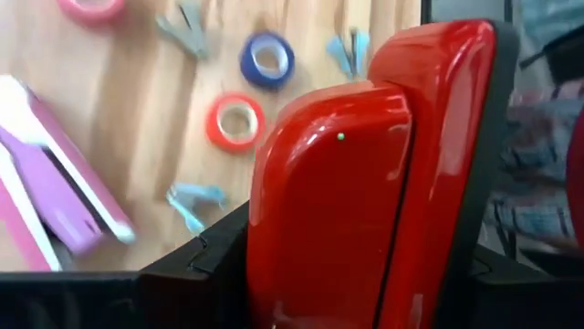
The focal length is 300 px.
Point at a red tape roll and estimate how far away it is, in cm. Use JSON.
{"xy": [234, 101], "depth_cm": 32.8}
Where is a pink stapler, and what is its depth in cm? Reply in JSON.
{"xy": [56, 196], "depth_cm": 25.3}
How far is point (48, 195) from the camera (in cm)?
25.2
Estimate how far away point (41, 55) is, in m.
0.288
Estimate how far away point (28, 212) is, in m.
0.244
